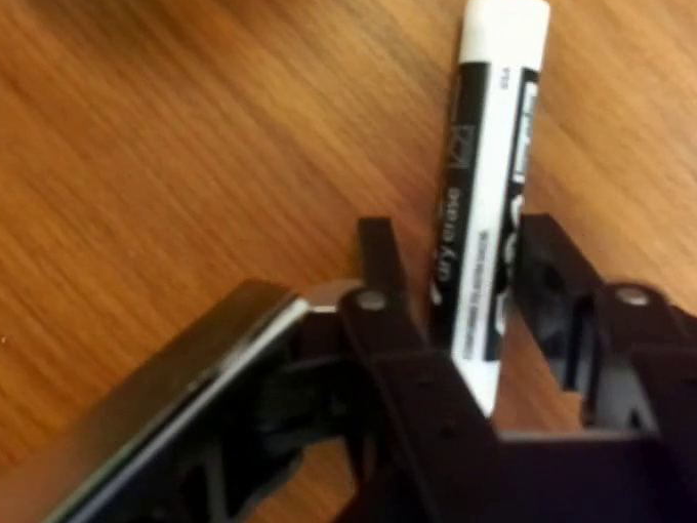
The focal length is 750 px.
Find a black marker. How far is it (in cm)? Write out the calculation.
Position in the image: (499, 108)
Endpoints: (442, 195), (522, 207)
Span in pixels = sqrt((522 - 442)**2 + (207 - 195)**2) = 81 px
Real span ~ 1.8 cm
Depth = focal length * real span / span in pixels = 750 * 1.8 / 81 = 16.7 cm
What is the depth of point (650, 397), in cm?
9.3
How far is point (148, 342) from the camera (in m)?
0.183
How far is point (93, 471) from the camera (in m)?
0.087
